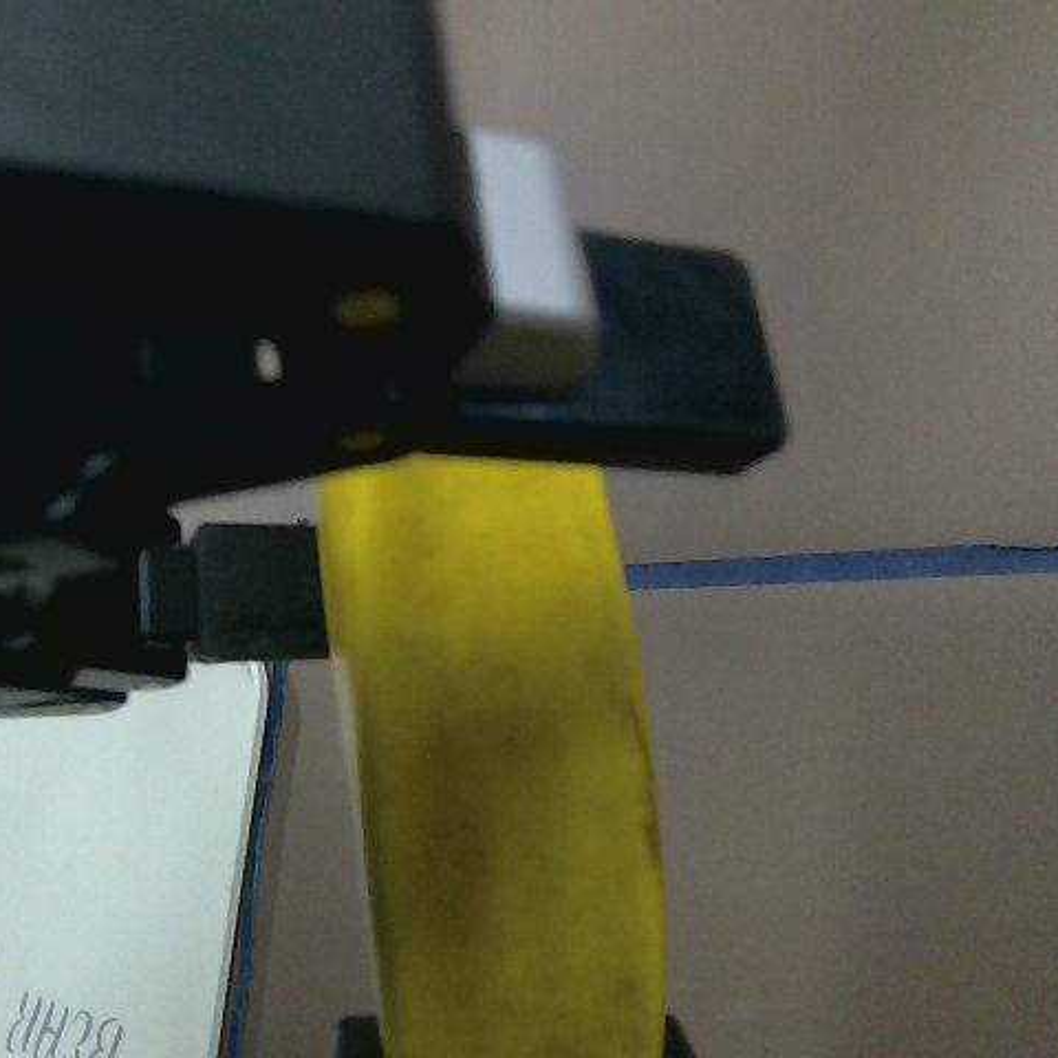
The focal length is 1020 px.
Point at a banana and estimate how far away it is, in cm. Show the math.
Location: (483, 638)
Opposite edges: (358, 780), (648, 742)
Span in the image = √((648 − 358)² + (780 − 742)²) = 292 px
Physical span ≈ 3.4 cm
Distance = focal length × physical span ÷ span in the image = 1020 × 3.4 ÷ 292 = 11.9 cm
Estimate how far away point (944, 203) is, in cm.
35.2
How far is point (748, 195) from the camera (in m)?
0.40
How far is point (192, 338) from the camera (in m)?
0.08
